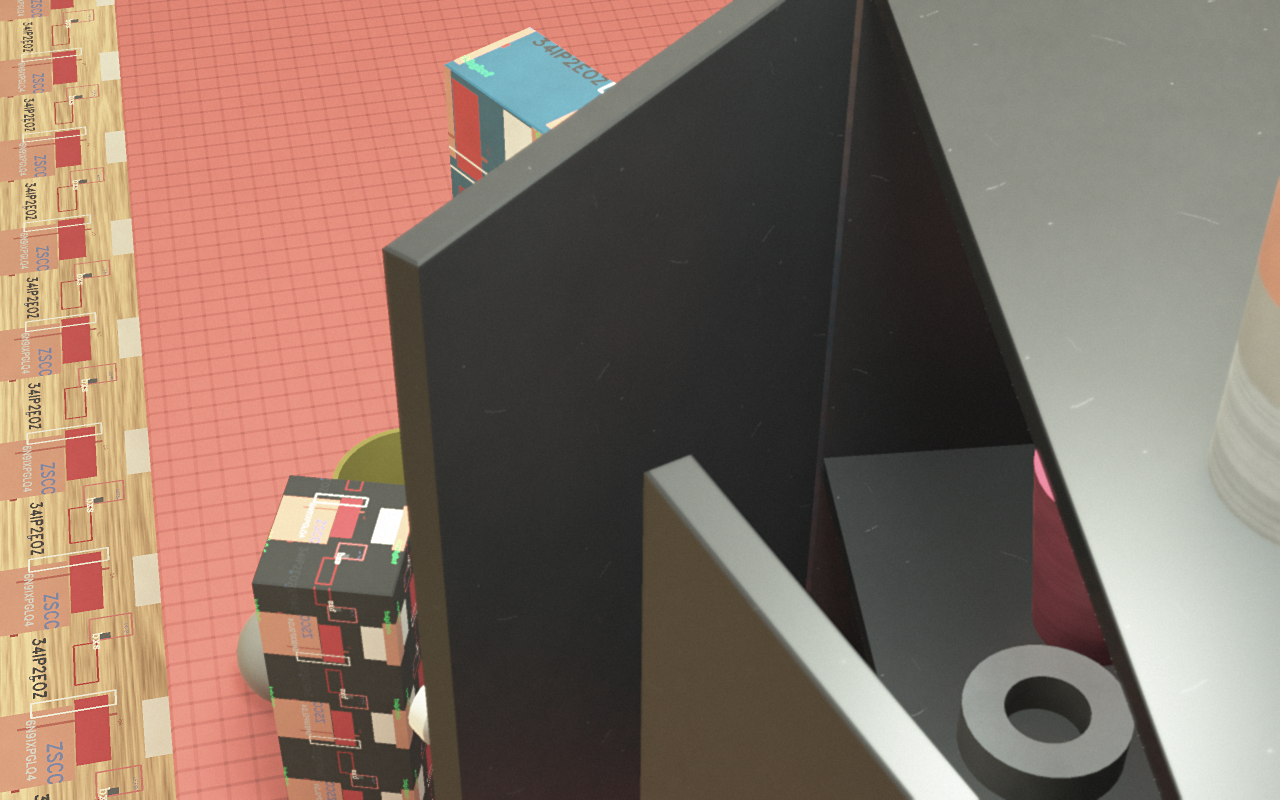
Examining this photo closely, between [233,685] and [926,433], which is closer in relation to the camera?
[926,433]

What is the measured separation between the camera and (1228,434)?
20.15 inches

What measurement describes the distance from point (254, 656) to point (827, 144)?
0.469m

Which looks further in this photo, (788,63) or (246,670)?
(246,670)

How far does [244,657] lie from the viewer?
3.562ft

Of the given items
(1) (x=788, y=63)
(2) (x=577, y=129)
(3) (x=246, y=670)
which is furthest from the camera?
(3) (x=246, y=670)

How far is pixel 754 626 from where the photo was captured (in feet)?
1.632

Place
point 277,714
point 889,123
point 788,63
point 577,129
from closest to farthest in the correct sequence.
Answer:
point 577,129
point 788,63
point 889,123
point 277,714

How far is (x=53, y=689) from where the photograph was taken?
82.61 inches

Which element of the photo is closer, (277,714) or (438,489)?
(438,489)

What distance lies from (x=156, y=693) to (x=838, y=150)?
4.857 ft

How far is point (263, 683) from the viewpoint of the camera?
1.082 metres

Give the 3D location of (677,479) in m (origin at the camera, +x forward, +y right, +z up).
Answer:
(0.526, 0.009, -0.020)

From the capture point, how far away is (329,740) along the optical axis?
0.972 metres

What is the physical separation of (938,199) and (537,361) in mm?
210

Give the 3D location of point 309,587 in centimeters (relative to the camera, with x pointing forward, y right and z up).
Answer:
(90.2, -14.4, -8.2)

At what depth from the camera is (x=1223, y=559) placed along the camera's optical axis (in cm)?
50.6

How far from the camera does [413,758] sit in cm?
98.2

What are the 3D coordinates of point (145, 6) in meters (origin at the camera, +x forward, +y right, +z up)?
(1.643, -0.392, 0.312)

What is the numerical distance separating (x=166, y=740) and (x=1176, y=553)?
5.520 ft

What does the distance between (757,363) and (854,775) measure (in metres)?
0.345

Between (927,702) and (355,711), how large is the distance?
0.294 meters

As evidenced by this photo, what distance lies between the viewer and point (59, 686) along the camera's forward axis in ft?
6.894
